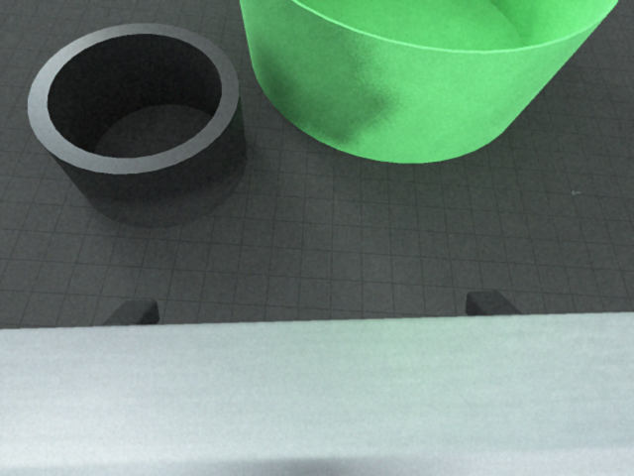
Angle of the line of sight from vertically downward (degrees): 27
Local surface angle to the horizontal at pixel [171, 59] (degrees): 90
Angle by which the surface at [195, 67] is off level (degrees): 90
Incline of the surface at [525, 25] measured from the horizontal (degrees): 84
